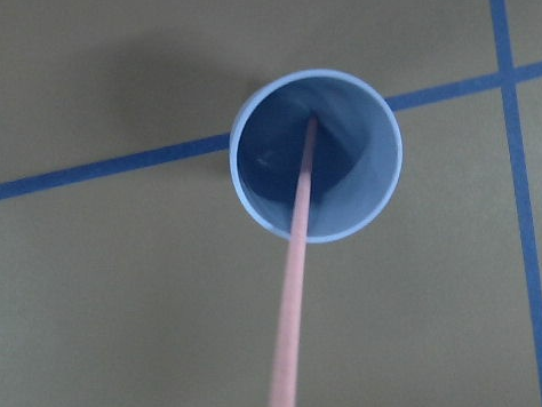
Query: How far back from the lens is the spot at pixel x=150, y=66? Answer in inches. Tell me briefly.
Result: From the viewpoint of this photo, the spot at pixel x=150, y=66 is 12.6 in away.
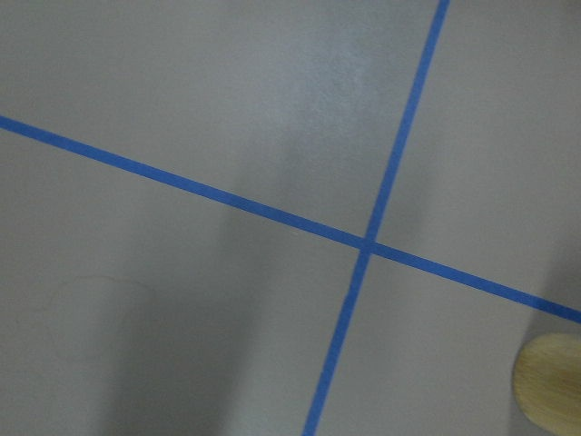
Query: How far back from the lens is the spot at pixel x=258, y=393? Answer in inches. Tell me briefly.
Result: From the viewpoint of this photo, the spot at pixel x=258, y=393 is 13.2 in away.
